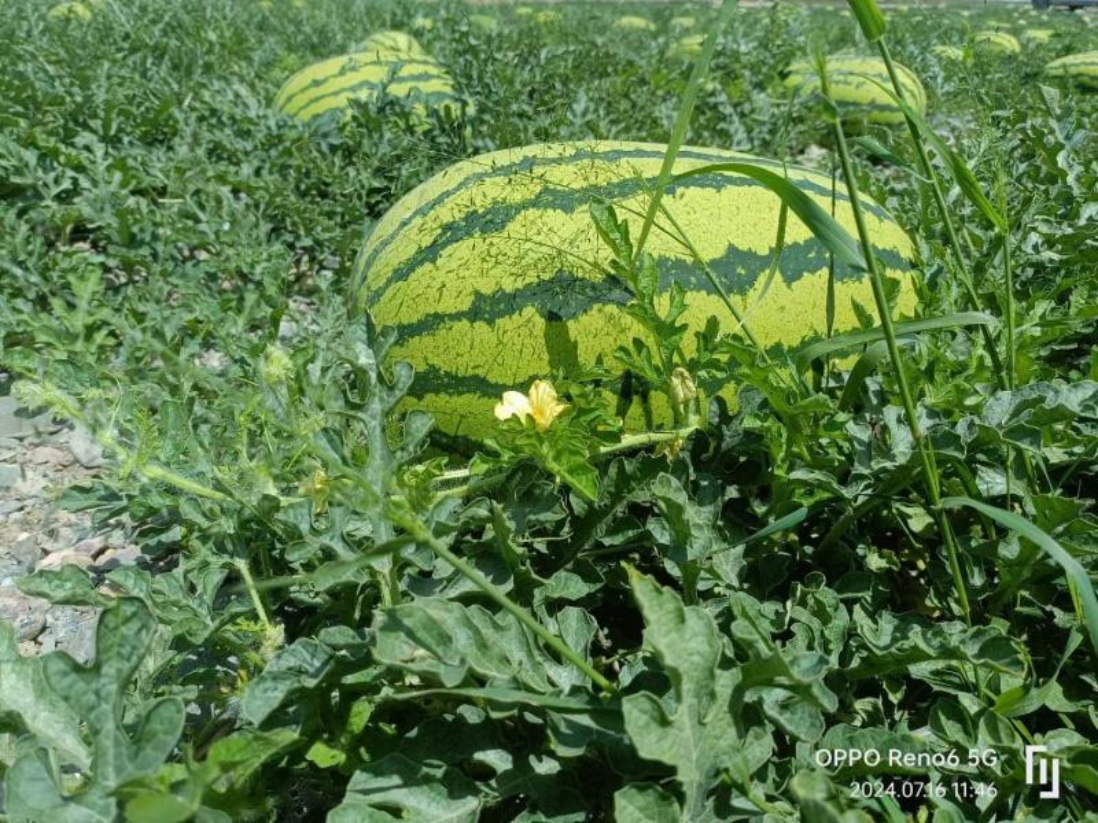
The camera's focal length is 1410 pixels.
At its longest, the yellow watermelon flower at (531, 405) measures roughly 4.5 cm.
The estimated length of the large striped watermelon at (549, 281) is 39.7 cm.
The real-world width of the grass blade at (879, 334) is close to 1.0 cm.
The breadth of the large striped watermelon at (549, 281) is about 20.6 cm.
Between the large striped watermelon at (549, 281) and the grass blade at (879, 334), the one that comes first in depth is the grass blade.
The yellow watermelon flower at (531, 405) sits 88.4 cm from the camera.
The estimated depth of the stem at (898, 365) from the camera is 73.6 cm.
